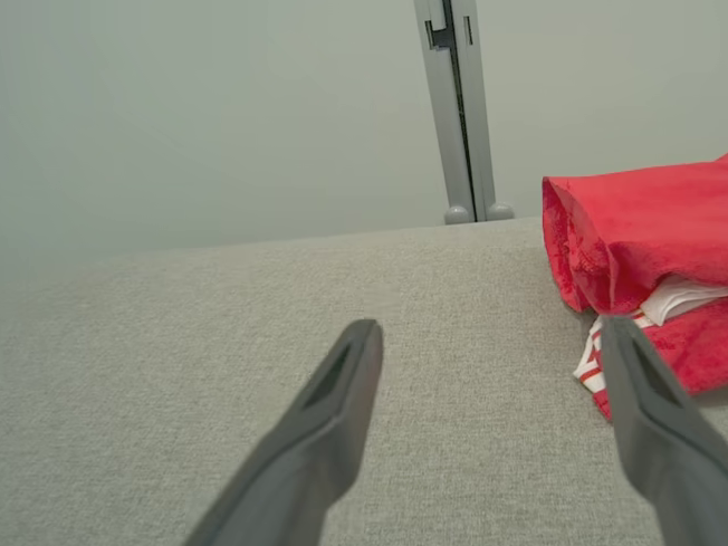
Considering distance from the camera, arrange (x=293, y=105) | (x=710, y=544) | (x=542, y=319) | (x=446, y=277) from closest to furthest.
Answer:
(x=710, y=544), (x=542, y=319), (x=446, y=277), (x=293, y=105)

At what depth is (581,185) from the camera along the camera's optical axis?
0.316 m

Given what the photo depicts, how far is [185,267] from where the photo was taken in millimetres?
529

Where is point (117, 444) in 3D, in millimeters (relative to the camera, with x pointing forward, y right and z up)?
(325, -132, -94)

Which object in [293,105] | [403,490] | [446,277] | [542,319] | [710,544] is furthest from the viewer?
[293,105]

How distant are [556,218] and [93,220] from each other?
0.895m

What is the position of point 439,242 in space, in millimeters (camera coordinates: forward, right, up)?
(460, 64, 25)

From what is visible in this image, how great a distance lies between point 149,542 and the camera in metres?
0.263

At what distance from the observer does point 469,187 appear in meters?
0.858

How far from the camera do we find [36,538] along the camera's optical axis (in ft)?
0.931

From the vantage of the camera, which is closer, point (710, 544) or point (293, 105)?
point (710, 544)

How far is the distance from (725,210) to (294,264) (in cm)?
32.9

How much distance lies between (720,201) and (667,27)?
0.525 meters

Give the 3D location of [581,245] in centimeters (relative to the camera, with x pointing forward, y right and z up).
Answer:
(27.2, 11.3, 1.5)

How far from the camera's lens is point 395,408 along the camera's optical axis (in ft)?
0.957

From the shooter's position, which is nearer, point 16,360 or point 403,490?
point 403,490

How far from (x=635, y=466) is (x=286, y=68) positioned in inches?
32.76

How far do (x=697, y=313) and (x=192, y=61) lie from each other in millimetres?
806

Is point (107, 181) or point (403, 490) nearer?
point (403, 490)

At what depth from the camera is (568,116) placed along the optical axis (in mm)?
756

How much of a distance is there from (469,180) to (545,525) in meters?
0.693

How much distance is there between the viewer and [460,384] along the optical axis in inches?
11.60

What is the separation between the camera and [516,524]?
0.219 meters
